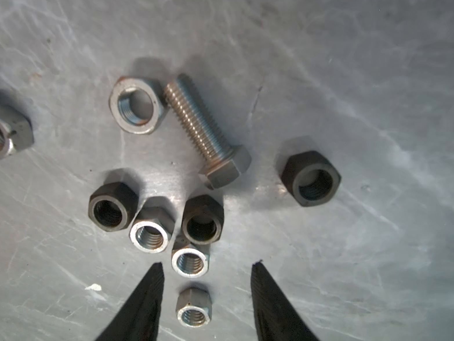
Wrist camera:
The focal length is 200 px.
| grip width for the black hex nut located at <202, 226> | 2.3cm. |
| depth reading for the black hex nut located at <202, 226> | 11.9cm. |
